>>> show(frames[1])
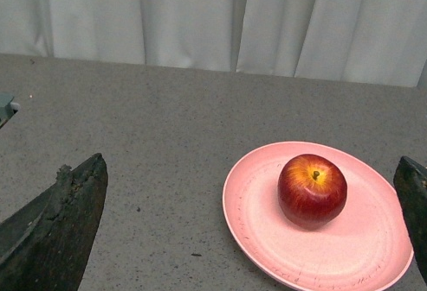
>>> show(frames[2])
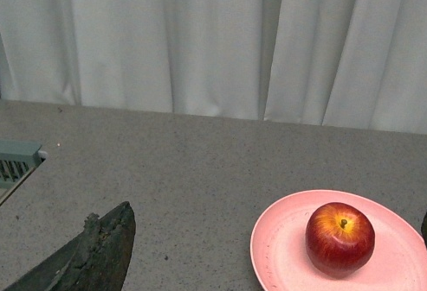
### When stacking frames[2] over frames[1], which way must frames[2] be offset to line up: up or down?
up

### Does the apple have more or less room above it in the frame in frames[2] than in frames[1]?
more

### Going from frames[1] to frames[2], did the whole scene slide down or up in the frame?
down

